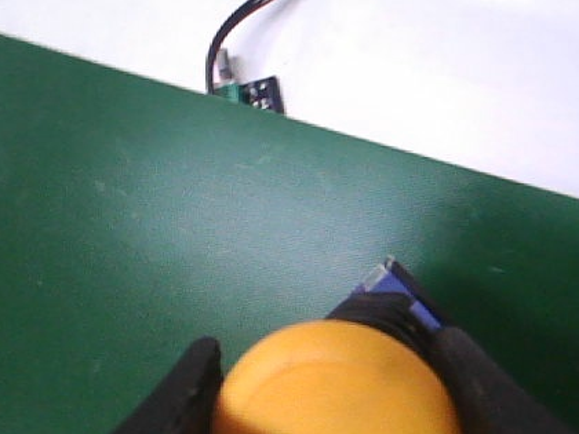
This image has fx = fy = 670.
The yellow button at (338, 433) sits 0.087 meters from the camera.
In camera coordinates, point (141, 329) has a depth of 0.226 meters.
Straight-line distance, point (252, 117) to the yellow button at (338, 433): 0.146 meters.
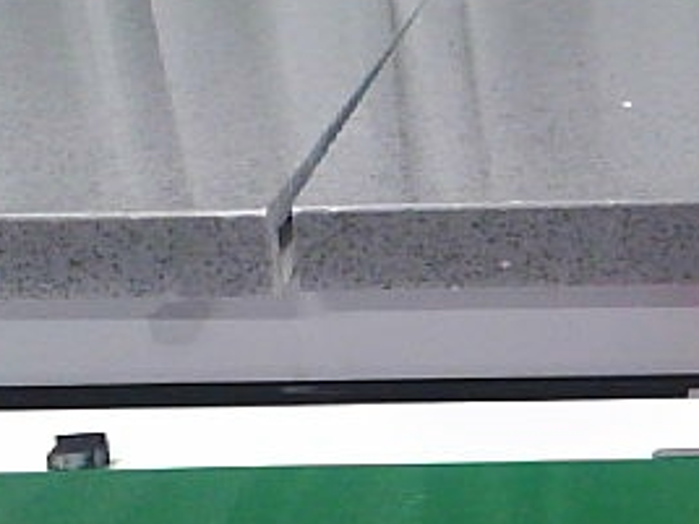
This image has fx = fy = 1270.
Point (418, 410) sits 0.567 meters from the camera.
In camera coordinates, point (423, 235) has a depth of 0.537 meters.
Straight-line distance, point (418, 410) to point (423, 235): 0.083 meters.
